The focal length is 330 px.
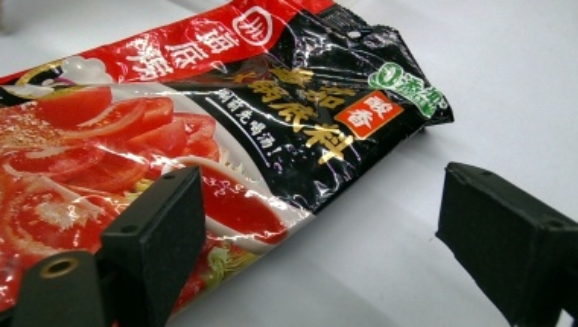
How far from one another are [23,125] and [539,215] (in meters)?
0.160

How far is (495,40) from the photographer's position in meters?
0.261

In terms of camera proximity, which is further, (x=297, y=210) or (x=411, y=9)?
(x=411, y=9)

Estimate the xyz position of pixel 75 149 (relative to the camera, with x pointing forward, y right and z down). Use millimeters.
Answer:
(118, -76, -5)

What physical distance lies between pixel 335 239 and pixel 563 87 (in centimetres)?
21.1

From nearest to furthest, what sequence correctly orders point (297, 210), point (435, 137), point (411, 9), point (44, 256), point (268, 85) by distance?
1. point (44, 256)
2. point (297, 210)
3. point (268, 85)
4. point (435, 137)
5. point (411, 9)

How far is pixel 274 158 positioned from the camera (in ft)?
0.421

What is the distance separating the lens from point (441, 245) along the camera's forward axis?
0.475 feet

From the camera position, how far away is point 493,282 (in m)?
0.076

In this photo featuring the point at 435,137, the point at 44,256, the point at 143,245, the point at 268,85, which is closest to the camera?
the point at 143,245

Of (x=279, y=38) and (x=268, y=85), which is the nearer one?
(x=268, y=85)

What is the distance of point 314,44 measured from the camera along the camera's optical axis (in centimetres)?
18.1

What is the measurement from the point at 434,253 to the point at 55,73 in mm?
188

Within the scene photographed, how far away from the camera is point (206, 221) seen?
111 mm

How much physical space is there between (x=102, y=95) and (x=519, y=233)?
148 millimetres

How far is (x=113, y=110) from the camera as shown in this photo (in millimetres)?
133

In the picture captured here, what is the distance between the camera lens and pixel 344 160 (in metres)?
0.132

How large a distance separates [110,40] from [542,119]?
290mm

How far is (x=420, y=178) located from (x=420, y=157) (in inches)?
0.58

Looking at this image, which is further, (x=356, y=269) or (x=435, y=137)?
(x=435, y=137)

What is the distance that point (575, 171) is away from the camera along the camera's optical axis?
0.584ft

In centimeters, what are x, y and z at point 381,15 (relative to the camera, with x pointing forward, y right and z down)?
(27.3, 7.7, -12.3)

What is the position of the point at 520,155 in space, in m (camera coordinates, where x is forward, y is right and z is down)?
(0.183, 0.131, -0.004)
